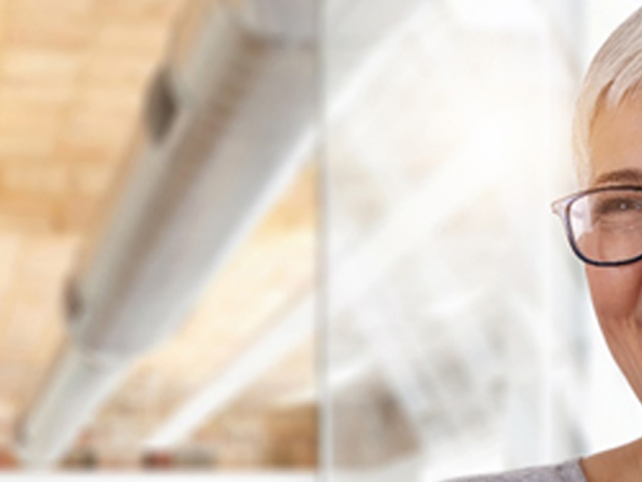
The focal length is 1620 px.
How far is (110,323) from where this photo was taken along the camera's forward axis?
4.76 meters

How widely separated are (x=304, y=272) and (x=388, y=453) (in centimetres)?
692

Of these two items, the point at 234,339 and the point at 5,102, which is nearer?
the point at 5,102

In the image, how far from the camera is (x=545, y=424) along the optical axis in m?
1.83

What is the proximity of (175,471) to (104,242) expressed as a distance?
761 centimetres

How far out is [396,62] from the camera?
5.87 ft

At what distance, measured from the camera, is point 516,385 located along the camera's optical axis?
73.8 inches

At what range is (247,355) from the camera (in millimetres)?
9839

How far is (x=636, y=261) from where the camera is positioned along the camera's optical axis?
26.8 inches

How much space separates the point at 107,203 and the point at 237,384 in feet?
21.2

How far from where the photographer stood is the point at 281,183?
10.6ft

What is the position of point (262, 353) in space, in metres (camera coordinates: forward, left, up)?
(9.56, 0.34, -0.66)

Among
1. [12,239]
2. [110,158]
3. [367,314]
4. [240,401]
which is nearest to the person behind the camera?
[367,314]

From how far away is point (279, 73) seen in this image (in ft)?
9.01

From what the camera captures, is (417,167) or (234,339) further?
(234,339)

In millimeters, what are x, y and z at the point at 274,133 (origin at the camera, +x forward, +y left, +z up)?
(2958, 84, 193)

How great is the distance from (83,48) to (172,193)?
1.93m

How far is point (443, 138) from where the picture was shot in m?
1.78

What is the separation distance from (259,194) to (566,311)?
4.80 ft

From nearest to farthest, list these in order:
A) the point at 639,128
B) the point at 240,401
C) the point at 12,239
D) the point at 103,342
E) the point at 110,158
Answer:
1. the point at 639,128
2. the point at 103,342
3. the point at 110,158
4. the point at 12,239
5. the point at 240,401

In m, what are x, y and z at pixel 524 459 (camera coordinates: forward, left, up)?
(1.77, -0.22, -0.24)

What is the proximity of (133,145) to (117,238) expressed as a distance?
264 mm

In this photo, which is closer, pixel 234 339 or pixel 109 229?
pixel 109 229
